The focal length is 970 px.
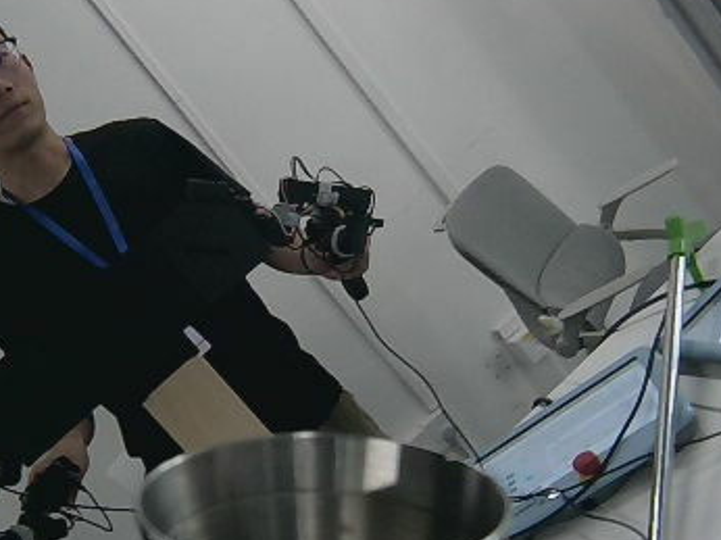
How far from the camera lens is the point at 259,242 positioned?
1187 millimetres

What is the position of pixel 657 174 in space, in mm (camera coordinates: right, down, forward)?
(684, -220, 2367)

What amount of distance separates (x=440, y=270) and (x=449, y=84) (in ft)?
1.665

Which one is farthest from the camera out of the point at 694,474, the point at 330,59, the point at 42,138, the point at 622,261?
the point at 330,59

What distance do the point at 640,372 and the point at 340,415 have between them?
0.569 meters

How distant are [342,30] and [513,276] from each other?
91.0 cm

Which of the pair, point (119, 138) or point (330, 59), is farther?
point (330, 59)

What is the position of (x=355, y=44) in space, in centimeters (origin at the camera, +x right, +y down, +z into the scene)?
(-1.7, -60.2, 265.3)

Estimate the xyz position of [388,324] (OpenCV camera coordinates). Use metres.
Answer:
(0.075, 0.149, 2.672)

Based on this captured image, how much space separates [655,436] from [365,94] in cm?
173.7

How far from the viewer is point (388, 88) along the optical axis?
2.680 metres

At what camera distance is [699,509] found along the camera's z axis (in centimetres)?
97.9

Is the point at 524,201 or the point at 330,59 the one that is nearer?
the point at 524,201

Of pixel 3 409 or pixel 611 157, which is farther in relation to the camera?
pixel 611 157

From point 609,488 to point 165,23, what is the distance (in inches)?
72.10

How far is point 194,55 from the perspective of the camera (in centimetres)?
251.8

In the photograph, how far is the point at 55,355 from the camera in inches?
43.06

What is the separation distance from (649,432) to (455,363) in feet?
5.426

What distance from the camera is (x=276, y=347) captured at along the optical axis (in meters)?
1.605

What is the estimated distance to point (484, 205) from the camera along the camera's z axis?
2197 millimetres

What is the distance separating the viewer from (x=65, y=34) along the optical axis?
238.3 centimetres

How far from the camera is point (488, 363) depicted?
2763 millimetres

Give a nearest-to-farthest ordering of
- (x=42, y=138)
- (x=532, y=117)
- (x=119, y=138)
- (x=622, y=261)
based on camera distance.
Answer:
(x=42, y=138), (x=119, y=138), (x=622, y=261), (x=532, y=117)
